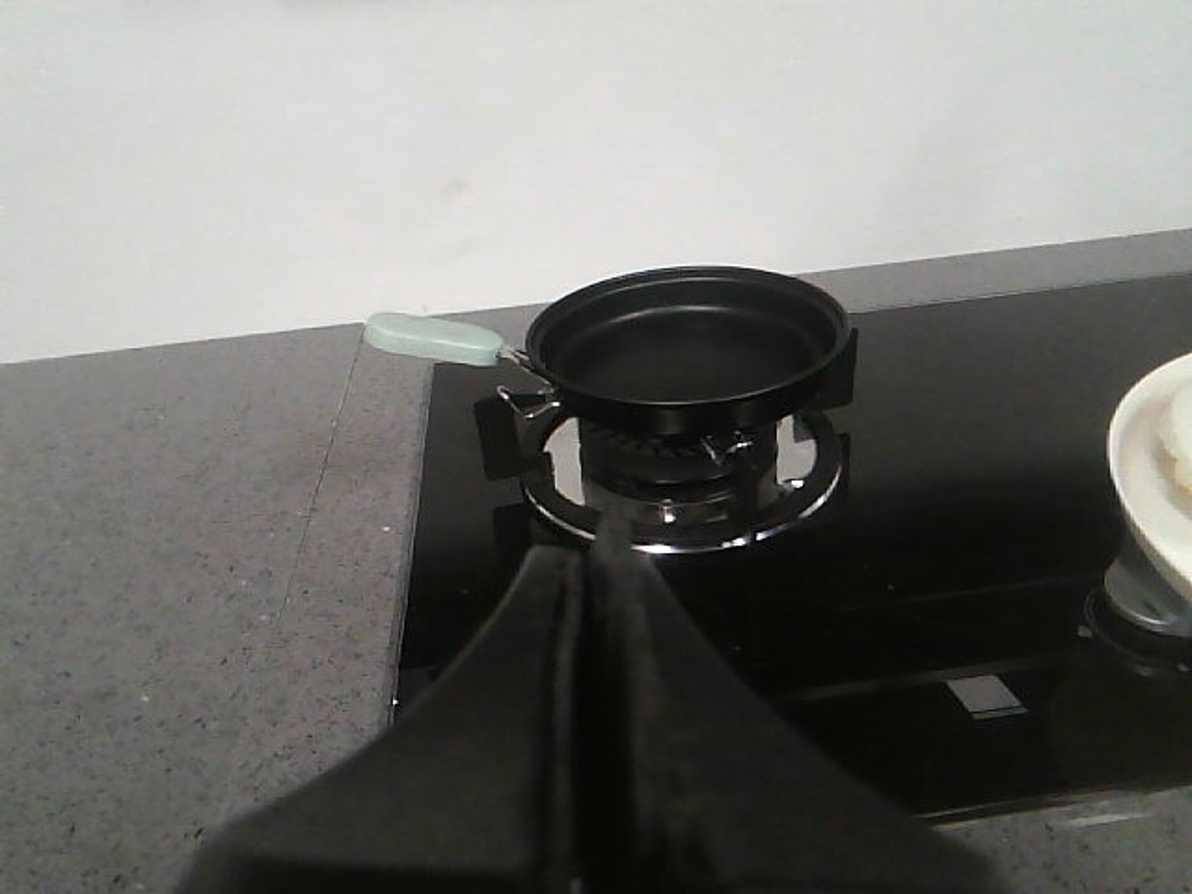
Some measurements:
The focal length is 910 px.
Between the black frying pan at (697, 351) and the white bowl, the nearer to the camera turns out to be the white bowl.
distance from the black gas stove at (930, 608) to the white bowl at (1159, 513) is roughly 10.4 cm
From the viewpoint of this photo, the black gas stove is 40.1 cm away.
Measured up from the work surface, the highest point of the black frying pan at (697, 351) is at 11.6 cm.
